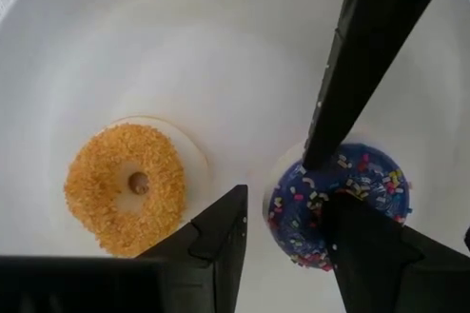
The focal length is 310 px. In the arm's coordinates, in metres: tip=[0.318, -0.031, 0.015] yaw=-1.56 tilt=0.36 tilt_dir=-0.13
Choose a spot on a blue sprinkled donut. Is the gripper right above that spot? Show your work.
Blue sprinkled donut: pixel (361, 178)
Where the gripper would land: (278, 200)
Error right in the image ≈ 0.022 m
Error up in the image ≈ 0.009 m
Image right, in the arm's axes = (cos(yaw), sin(yaw)) = (cos(-1.56), sin(-1.56)) = (0.011, -1.000)
Image up, in the arm's axes = (-sin(yaw), cos(yaw)) = (1.000, 0.011)
Move = error right × image right + error up × image up = 0.022 × (0.011, -1.000) + 0.009 × (1.000, 0.011) = (0.009, -0.022) m
New position = tip + move = (0.318, -0.031) + (0.009, -0.022) = (0.327, -0.053) m
Length of the move = √(0.009² + (-0.022)²) = 0.024 m
Lined up (within 0.02 m)? 0.024 ≥ 0.02, so no
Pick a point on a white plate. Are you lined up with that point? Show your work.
White plate: pixel (56, 49)
Where the gripper would land: (278, 200)
Error right in the image ≈ -0.079 m
Error up in the image ≈ 0.054 m
Image right, in the arm's axes = (cos(yaw), sin(yaw)) = (cos(-1.56), sin(-1.56)) = (0.011, -1.000)
Image up, in the arm's axes = (-sin(yaw), cos(yaw)) = (1.000, 0.011)
Move = error right × image right + error up × image up = -0.079 × (0.011, -1.000) + 0.054 × (1.000, 0.011) = (0.053, 0.080) m
New position = tip + move = (0.318, -0.031) + (0.053, 0.080) = (0.371, 0.049) m
Length of the move = √(0.053² + 0.080²) = 0.096 m
Lined up (within 0.02 m)? 0.096 ≥ 0.02, so no
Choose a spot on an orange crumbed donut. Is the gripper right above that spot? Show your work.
Orange crumbed donut: pixel (126, 186)
Where the gripper would land: (278, 200)
Error right in the image ≈ -0.051 m
Error up in the image ≈ 0.007 m
Image right, in the arm's axes = (cos(yaw), sin(yaw)) = (cos(-1.56), sin(-1.56)) = (0.011, -1.000)
Image up, in the arm's axes = (-sin(yaw), cos(yaw)) = (1.000, 0.011)
Move = error right × image right + error up × image up = -0.051 × (0.011, -1.000) + 0.007 × (1.000, 0.011) = (0.006, 0.051) m
New position = tip + move = (0.318, -0.031) + (0.006, 0.051) = (0.324, 0.020) m
Length of the move = √(0.006² + 0.051²) = 0.051 m
Lined up (within 0.02 m)? 0.051 ≥ 0.02, so no
